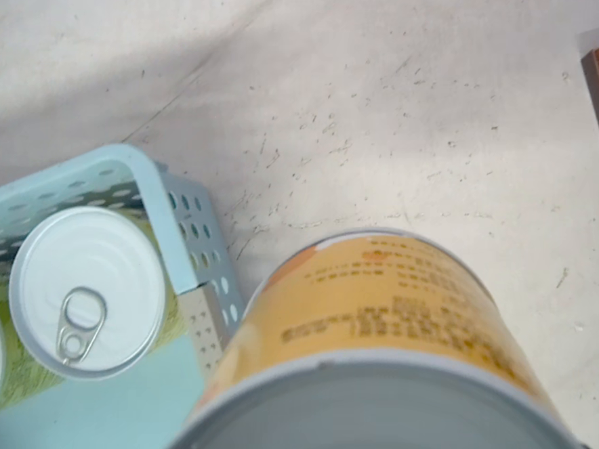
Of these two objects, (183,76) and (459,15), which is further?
(183,76)

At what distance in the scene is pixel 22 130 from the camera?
1.024 feet

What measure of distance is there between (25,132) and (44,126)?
0.013m

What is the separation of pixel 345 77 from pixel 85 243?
157 millimetres

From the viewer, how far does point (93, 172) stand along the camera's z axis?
0.215 metres

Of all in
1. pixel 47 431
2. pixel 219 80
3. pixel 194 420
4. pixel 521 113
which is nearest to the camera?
pixel 194 420

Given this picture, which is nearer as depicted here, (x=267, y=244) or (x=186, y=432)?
(x=186, y=432)

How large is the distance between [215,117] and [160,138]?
3.6cm

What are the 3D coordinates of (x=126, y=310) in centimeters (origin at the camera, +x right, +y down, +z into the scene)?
(-7.7, 3.7, 22.7)

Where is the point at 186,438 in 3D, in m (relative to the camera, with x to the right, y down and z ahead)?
(-0.015, 0.027, 0.067)

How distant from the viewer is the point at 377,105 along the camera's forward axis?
26.1 centimetres

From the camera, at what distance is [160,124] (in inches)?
11.46

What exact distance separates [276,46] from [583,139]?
7.28 inches

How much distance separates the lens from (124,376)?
296mm

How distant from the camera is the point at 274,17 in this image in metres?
0.274

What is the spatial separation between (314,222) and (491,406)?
0.213m

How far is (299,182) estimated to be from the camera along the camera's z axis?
271 mm

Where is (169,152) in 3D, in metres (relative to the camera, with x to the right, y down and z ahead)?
(-0.076, -0.041, 0.290)

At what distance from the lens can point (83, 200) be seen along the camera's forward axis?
24.1 centimetres

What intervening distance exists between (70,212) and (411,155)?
17.4 centimetres

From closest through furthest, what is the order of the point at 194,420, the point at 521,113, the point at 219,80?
1. the point at 194,420
2. the point at 521,113
3. the point at 219,80

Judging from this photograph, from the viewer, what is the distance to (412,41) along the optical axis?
0.256 m
